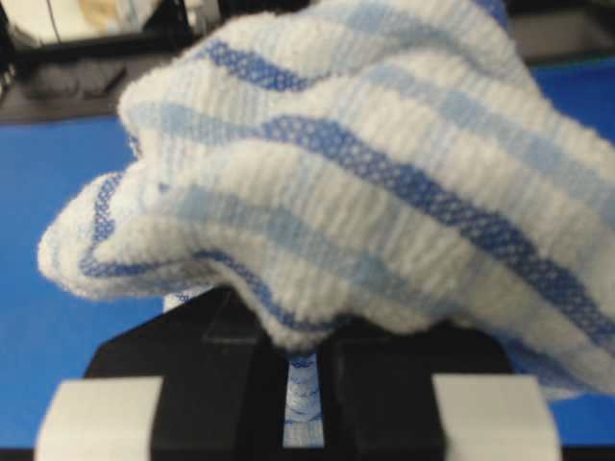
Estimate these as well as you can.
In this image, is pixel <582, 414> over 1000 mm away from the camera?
No.

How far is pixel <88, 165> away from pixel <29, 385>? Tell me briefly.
About 258 mm apart.

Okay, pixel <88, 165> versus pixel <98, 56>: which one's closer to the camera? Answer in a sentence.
Pixel <88, 165> is closer.

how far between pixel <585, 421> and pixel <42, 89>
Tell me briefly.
Approximately 681 mm.

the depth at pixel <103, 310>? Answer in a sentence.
That's 486 mm.

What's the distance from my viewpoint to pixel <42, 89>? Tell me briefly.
754 mm or so.

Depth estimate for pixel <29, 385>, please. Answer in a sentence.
Its depth is about 442 mm.

